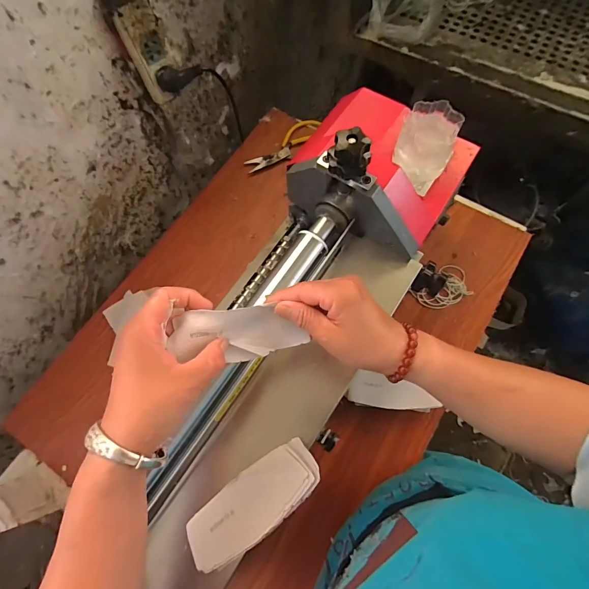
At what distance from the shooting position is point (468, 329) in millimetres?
596

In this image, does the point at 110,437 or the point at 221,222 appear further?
the point at 221,222

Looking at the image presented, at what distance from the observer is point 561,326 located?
45.05 inches

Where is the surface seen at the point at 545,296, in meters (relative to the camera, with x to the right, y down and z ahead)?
(0.758, 0.005, 1.046)

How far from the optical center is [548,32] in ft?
2.347

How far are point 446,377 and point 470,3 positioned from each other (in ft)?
2.875

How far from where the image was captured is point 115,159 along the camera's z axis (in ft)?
2.088

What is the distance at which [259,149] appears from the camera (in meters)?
0.746

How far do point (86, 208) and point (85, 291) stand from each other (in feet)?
0.602

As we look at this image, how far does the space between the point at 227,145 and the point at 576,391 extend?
87.1cm

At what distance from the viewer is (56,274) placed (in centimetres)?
64.8

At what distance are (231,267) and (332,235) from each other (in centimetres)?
27.7

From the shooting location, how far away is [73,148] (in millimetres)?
557

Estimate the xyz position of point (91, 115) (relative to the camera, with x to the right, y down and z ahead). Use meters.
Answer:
(-0.326, -0.287, 0.555)

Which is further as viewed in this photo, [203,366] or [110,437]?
[203,366]

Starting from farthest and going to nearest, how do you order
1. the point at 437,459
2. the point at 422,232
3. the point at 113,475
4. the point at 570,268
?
the point at 570,268
the point at 437,459
the point at 422,232
the point at 113,475

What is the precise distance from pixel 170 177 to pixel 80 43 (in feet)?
1.014

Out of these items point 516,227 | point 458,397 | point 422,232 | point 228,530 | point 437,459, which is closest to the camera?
point 458,397

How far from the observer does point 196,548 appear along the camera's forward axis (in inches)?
13.91

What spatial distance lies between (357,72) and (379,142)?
105.4 cm

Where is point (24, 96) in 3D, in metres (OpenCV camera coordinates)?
(-0.361, -0.264, 0.462)

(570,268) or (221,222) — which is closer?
(221,222)

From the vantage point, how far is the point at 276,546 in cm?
53.8
